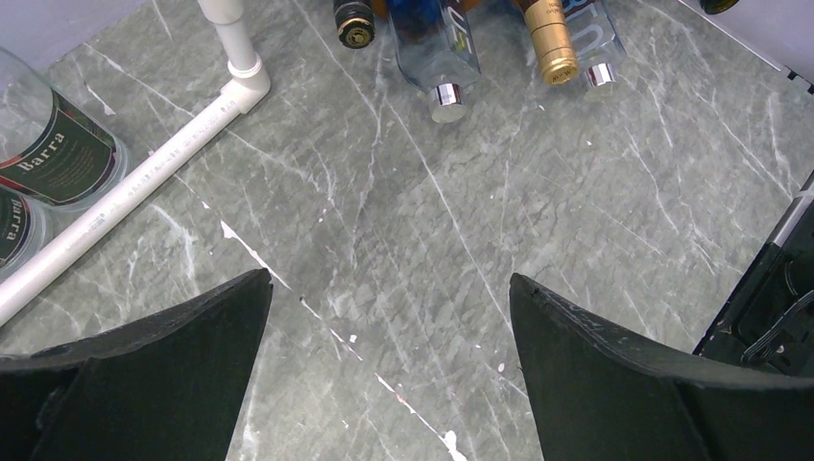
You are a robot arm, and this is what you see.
> Plotting raw top-origin pixel (x, y) centers on a standard y-up chart, which point sits nearer the chart's bottom, the gold-capped dark bottle at (354, 24) or the silver cap at (447, 108)?
the gold-capped dark bottle
> Reading the image from its top edge downward, does the silver cap at (447, 108) come after the gold-capped dark bottle at (354, 24)?
yes
